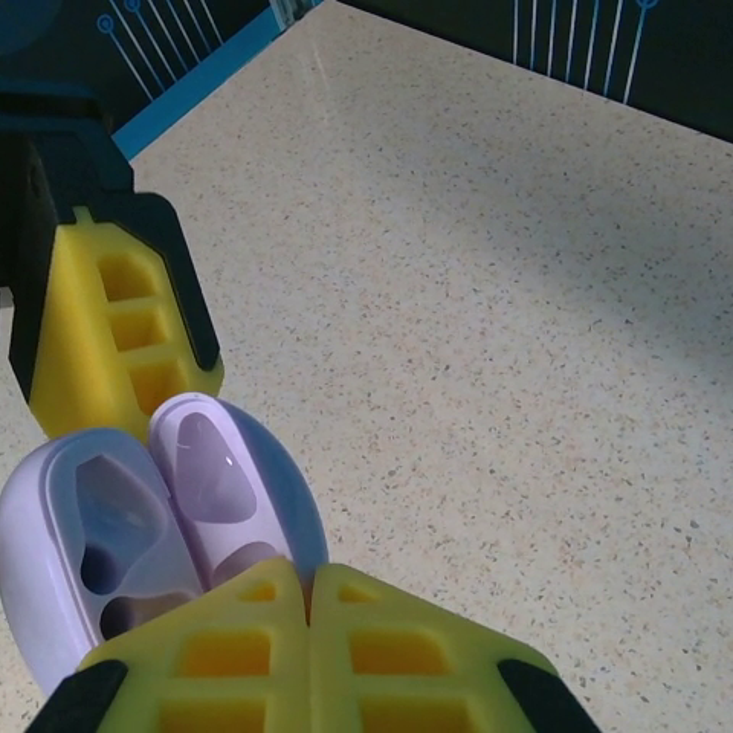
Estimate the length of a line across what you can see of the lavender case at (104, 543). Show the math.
True span ≈ 4.9 cm
Endpoints: (0, 589), (293, 462)
Span in the image = sqrt((293 - 0)^2 + (589 - 462)^2) = 319 px
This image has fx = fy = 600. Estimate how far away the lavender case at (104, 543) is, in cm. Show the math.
Depth = focal length * true span / span in the image = 600 * 4.9 / 319 = 9.2 cm
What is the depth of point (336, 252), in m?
0.497
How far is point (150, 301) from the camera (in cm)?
11.9
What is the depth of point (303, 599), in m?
0.077
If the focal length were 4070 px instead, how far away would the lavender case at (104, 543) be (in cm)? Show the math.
Depth = focal length * true span / span in the image = 4070 * 4.9 / 319 = 62.5 cm
